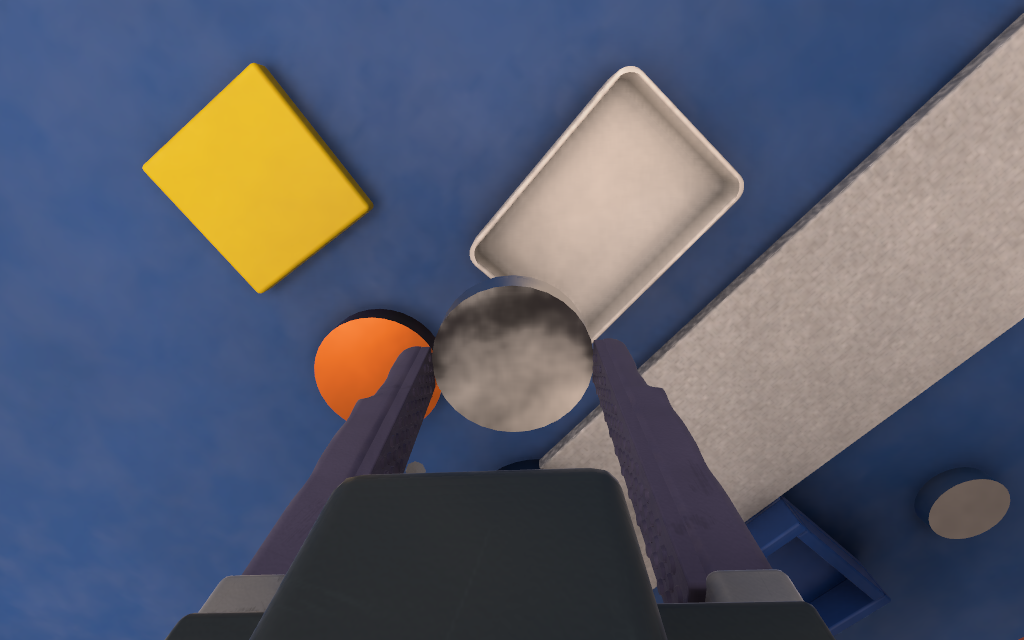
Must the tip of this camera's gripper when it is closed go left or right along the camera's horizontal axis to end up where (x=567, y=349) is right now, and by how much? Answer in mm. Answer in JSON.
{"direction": "right", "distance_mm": 20}

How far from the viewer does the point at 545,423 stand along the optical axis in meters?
0.176

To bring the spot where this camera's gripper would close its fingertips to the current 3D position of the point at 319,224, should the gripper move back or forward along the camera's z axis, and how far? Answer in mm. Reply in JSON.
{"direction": "forward", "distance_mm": 116}

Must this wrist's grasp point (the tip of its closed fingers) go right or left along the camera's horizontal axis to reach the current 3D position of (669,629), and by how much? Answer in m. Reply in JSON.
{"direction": "right", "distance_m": 0.018}

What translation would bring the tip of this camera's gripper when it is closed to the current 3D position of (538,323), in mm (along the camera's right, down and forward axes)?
(9, -15, -6)

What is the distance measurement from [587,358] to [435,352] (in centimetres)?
5.6

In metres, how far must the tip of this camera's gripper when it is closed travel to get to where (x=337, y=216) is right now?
0.178

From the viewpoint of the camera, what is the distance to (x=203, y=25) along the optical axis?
259mm

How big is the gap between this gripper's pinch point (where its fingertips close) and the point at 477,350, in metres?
0.014

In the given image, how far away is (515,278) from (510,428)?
59mm

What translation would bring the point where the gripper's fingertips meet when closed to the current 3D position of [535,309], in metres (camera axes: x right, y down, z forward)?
(0.008, -0.020, -0.008)

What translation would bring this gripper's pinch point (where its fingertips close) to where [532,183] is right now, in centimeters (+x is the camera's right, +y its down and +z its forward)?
(1.3, -10.2, 11.4)

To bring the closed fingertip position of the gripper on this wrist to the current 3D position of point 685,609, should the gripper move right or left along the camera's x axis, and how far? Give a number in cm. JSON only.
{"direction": "right", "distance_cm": 2.1}

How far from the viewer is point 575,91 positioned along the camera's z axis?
0.268 meters

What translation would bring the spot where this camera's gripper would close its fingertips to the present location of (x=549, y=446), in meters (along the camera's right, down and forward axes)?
(0.029, 0.084, 0.189)

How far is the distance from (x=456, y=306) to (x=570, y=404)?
0.058 meters

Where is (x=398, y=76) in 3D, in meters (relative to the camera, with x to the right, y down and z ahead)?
(-0.067, -0.144, 0.267)

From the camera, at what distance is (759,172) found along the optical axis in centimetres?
28.3

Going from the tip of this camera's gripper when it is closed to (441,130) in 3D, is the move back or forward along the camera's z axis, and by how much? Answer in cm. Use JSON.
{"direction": "forward", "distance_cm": 10.9}

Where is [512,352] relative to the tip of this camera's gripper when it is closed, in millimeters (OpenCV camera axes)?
(0, -4, -2)
